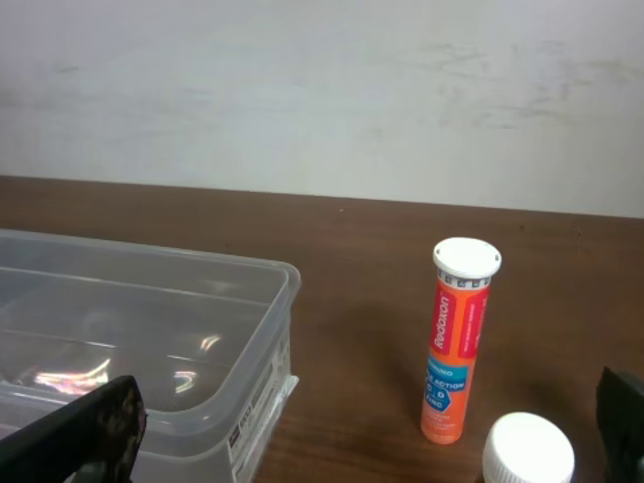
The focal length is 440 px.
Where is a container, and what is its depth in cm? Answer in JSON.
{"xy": [468, 260], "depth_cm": 21.9}
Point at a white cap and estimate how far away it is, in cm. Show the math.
Position in the image: (527, 456)
Endpoints: (486, 447), (570, 447)
Size in the image = 570 - 486 = 84 px
Physical size ≈ 2.9 cm
Distance = focal length × physical size / size in the image = 440 × 2.9 / 84 = 15.2 cm
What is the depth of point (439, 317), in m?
0.234
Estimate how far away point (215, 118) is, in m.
0.603
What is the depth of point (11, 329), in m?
0.366
